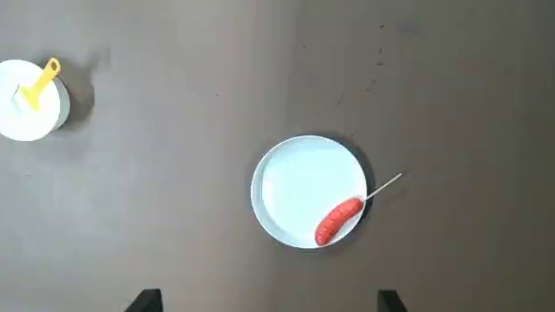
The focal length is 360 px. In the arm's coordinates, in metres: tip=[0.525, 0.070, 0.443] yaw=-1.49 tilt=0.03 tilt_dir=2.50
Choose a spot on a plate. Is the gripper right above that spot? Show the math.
Plate: pixel (308, 173)
Where the gripper would land: (293, 163)
Gap right in the image ≈ 0.024 m
Gap up in the image ≈ -0.017 m
Image right, in the arm's axes = (cos(yaw), sin(yaw)) = (cos(-1.49), sin(-1.49)) = (0.081, -0.997)
Image up, in the arm's axes = (-sin(yaw), cos(yaw)) = (0.997, 0.081)
Move = gap right × image right + gap up × image up = 0.024 × (0.081, -0.997) + (-0.017) × (0.997, 0.081) = (-0.015, -0.025) m
Target = tip + move = (0.525, 0.070) + (-0.015, -0.025) = (0.510, 0.045) m
Distance to move = √((-0.015)² + (-0.025)²) = 0.029 m
Lined up (within 0.02 m)? 0.029 ≥ 0.02, so no
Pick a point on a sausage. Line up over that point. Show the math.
Sausage: pixel (348, 209)
Where the gripper would land: (293, 163)
Gap right in the image ≈ 0.087 m
Gap up in the image ≈ -0.070 m
Image right, in the arm's axes = (cos(yaw), sin(yaw)) = (cos(-1.49), sin(-1.49)) = (0.081, -0.997)
Image up, in the arm's axes = (-sin(yaw), cos(yaw)) = (0.997, 0.081)
Move = gap right × image right + gap up × image up = 0.087 × (0.081, -0.997) + (-0.070) × (0.997, 0.081) = (-0.063, -0.092) m
Target = tip + move = (0.525, 0.070) + (-0.063, -0.092) = (0.462, -0.022) m
Distance to move = √((-0.063)² + (-0.092)²) = 0.112 m
Lined up before the move (within 0.02 m)? 0.112 ≥ 0.02, so no
